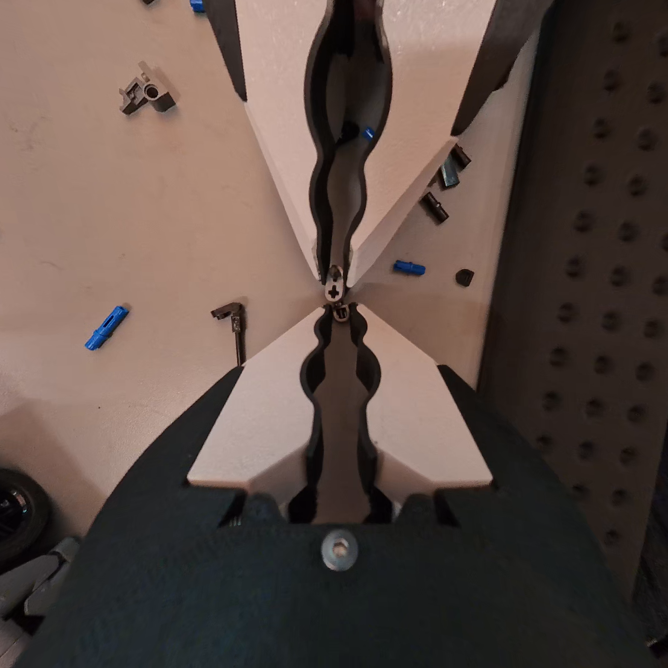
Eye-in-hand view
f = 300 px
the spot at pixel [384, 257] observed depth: 15.6 cm
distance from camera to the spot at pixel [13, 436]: 14.8 cm
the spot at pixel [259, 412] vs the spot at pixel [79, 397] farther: the spot at pixel [79, 397]
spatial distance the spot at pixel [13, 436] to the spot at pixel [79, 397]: 3.5 cm
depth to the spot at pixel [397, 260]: 15.2 cm
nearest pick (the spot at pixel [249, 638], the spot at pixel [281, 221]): the spot at pixel [249, 638]
